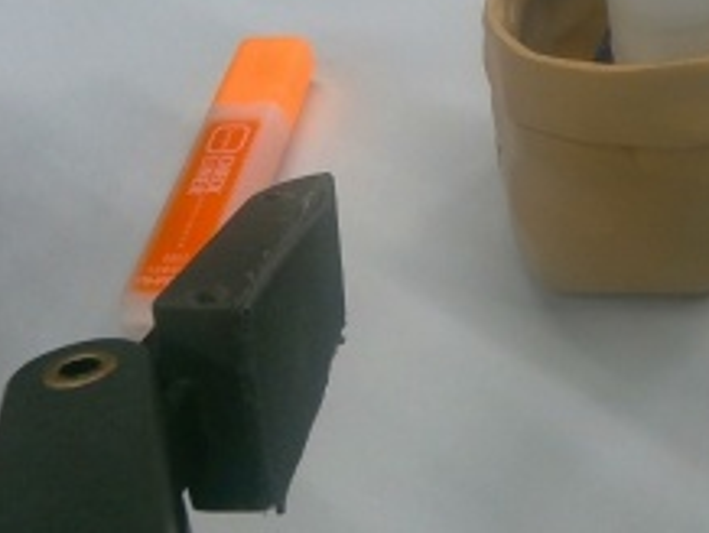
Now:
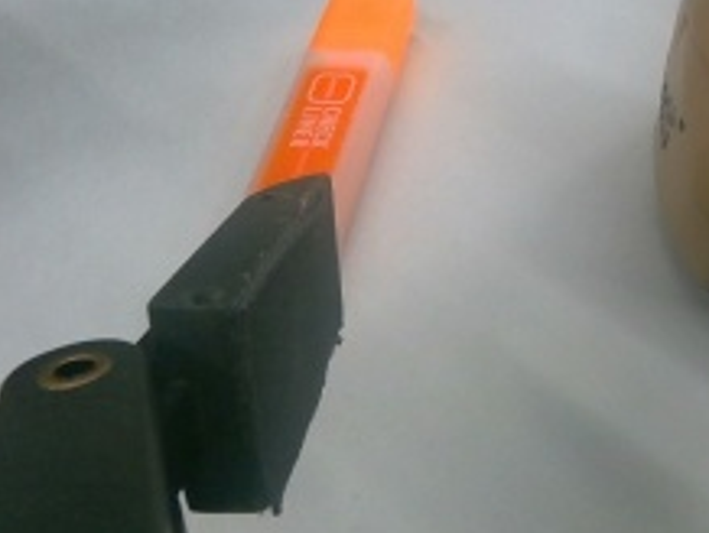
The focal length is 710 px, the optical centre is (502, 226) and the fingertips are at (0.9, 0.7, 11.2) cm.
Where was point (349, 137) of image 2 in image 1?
[239, 182]
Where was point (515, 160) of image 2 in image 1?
[394, 189]
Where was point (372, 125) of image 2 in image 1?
[265, 168]
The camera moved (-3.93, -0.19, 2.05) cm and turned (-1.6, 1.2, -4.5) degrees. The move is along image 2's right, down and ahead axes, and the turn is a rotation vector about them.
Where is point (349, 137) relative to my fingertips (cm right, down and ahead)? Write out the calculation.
Same point in image 1: (239, 182)
Lens distortion: small
Corrected for the turn = (239, 182) rotated by (1.6, -1.2, 4.5) degrees = (226, 140)
Disparity in x = 226 - 349 = -123 px
Pixels from centre = 226 - 502 = -276 px
Depth = (focal length * move right - pixels from centre * move ahead) / disparity = (710 * (-3.93) - (-276) * 2.05) / (-123) = (-2790.3 - (-565.8)) / (-123) = -2224.5 / (-123) = 18.1 cm
Right of the camera = (x - centre x) * depth / focal length = (349 - 502) * 18.1 / 710 = -3.9 cm
Down from the camera = (y - centre y) * depth / focal length = (137 - 226) * 18.1 / 710 = -2.3 cm
Offset = (right, down, depth) - fingertips = (-3.9, -2.3, 18.1) - (0.9, 0.7, 11.2) = (-4.8, -3.0, 6.9) cm
Between the fingers? no
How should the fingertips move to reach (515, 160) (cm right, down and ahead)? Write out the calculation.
Same point in image 1: (394, 189)
Lens distortion: small
Corrected for the turn = (394, 189) rotated by (1.6, -1.2, 4.5) degrees = (383, 160)
Disparity in x = 383 - 515 = -132 px
Pixels from centre = 383 - 502 = -119 px
Depth = (focal length * move right - pixels from centre * move ahead) / disparity = (710 * (-3.93) - (-119) * 2.05) / (-132) = (-2790.3 - (-243.95)) / (-132) = -2546.35 / (-132) = 19.3 cm
Right of the camera = (x - centre x) * depth / focal length = (515 - 502) * 19.3 / 710 = 0.4 cm
Down from the camera = (y - centre y) * depth / focal length = (160 - 226) * 19.3 / 710 = -1.8 cm
Offset = (right, down, depth) - fingertips = (0.4, -1.8, 19.3) - (0.9, 0.7, 11.2) = (-0.5, -2.5, 8.1) cm
Between the fingers? no
